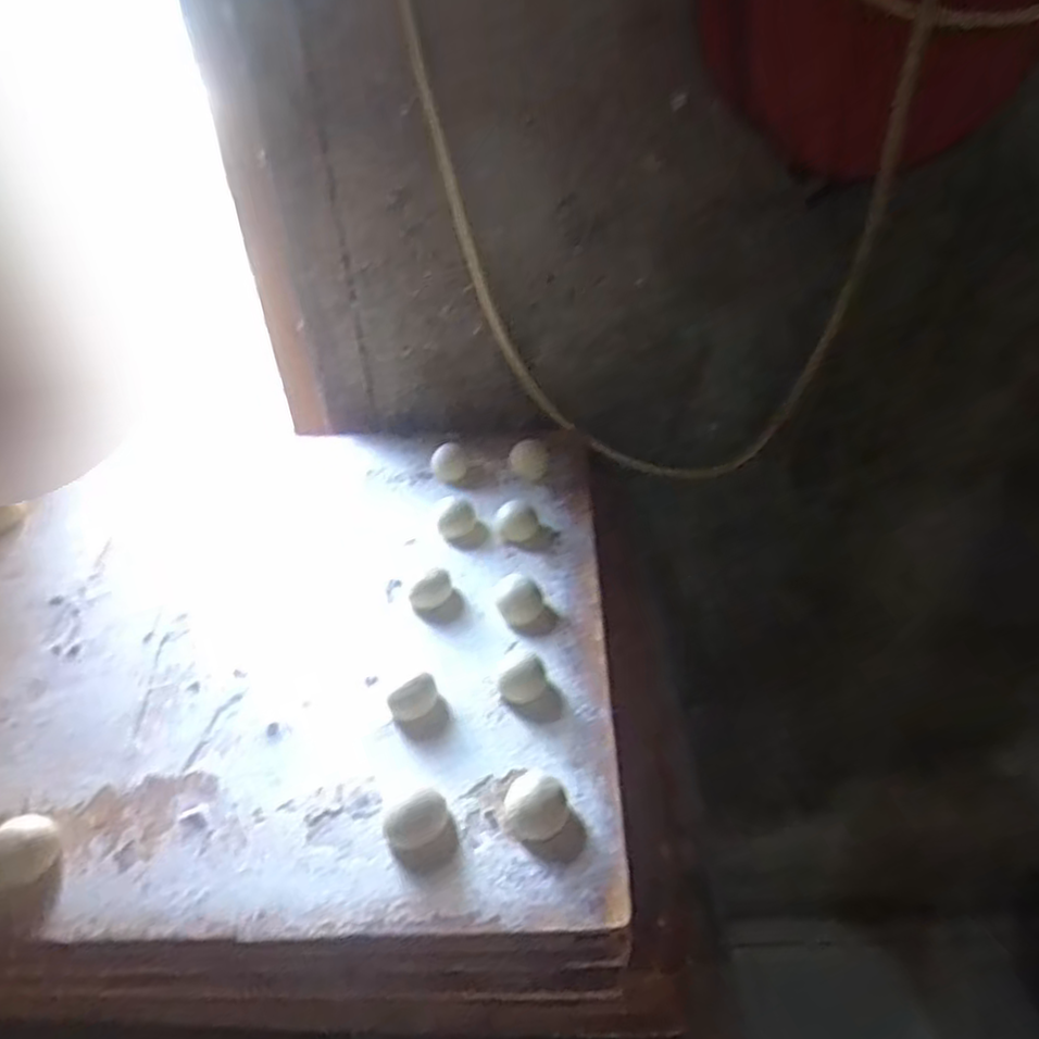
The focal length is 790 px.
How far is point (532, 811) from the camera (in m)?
0.39
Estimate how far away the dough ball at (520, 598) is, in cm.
51.0
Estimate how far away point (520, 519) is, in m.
0.56
